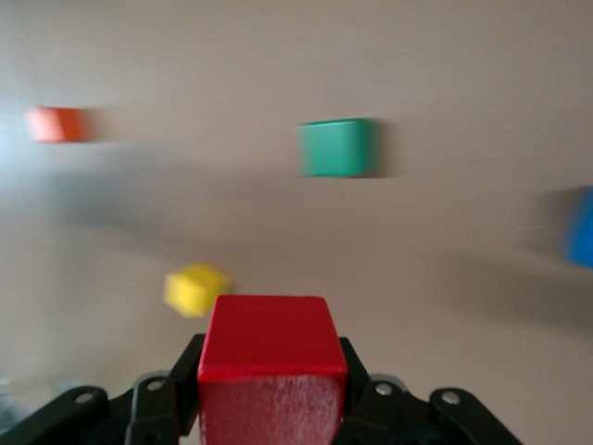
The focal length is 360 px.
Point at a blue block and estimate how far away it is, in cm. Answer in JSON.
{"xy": [579, 236], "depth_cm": 24.3}
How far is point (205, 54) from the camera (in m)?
0.428
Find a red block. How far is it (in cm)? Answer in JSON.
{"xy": [272, 368], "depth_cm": 12.0}
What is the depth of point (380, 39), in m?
0.322
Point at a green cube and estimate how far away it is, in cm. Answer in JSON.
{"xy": [338, 147], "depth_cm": 31.3}
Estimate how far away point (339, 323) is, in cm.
42.0
